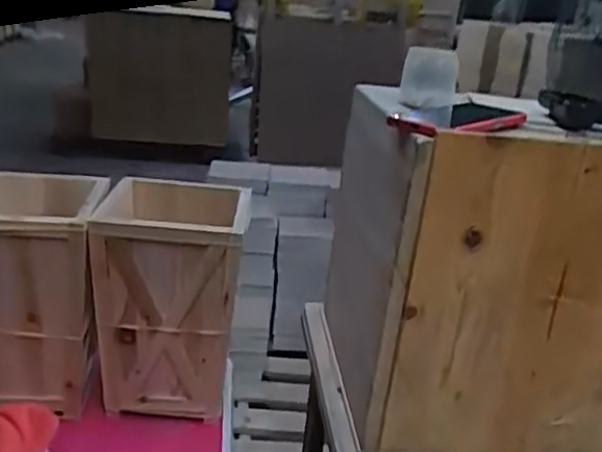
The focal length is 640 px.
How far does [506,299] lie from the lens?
0.654 metres

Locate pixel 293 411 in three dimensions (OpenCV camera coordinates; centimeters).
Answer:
(-2.1, 50.6, 173.5)

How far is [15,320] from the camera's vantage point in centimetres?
104.4

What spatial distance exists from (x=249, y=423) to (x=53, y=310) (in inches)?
31.24

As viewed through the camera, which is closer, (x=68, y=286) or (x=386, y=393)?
(x=386, y=393)

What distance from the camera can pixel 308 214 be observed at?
2.153m

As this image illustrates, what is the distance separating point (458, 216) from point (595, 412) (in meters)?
0.314

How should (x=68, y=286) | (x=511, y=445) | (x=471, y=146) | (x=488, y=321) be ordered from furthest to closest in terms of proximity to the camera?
(x=68, y=286)
(x=511, y=445)
(x=488, y=321)
(x=471, y=146)

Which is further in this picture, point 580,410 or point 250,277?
point 250,277

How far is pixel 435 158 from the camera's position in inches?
23.31

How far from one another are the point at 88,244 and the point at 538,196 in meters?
0.681

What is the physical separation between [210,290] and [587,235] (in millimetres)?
575

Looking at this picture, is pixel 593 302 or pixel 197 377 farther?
pixel 197 377

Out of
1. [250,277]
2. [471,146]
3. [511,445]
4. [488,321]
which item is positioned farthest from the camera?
[250,277]

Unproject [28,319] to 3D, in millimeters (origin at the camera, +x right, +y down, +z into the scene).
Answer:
(-443, 152, 1038)

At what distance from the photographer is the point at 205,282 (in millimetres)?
1014

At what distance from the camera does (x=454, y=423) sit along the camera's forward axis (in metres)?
0.720

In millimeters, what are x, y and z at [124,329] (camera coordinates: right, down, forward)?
(-298, 175, 1078)

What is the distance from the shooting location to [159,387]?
1167 mm

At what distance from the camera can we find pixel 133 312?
3.464 feet

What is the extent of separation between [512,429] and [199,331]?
1.793 feet

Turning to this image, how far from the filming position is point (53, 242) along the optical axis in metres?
0.973

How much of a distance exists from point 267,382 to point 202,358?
85.4 centimetres
